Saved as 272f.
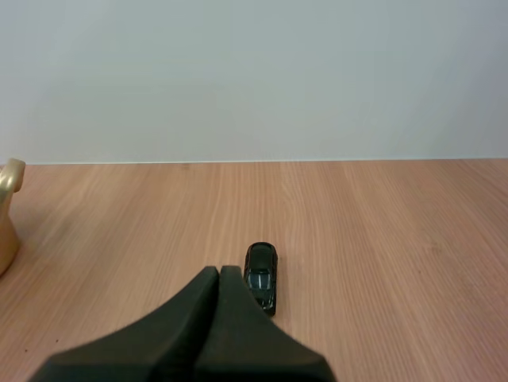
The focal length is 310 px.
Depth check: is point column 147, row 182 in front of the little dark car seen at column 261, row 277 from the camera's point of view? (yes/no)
no
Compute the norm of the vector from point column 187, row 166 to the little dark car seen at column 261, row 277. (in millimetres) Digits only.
228
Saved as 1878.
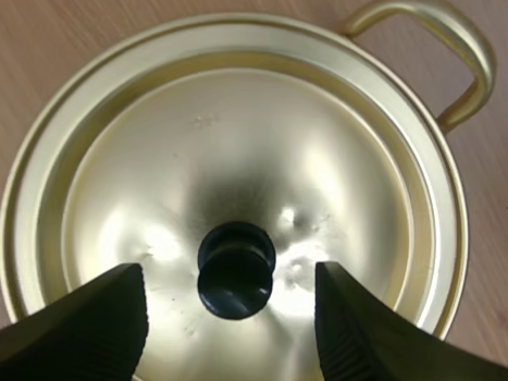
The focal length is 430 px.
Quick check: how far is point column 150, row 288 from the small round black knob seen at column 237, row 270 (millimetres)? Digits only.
45
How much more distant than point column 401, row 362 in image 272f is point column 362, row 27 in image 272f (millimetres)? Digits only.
122
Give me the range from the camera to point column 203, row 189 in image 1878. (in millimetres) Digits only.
154
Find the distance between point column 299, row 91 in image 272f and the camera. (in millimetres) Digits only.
372
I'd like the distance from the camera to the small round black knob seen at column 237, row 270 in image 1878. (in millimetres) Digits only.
129
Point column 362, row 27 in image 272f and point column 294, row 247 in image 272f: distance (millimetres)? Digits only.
245
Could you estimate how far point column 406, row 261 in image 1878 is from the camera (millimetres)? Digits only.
164
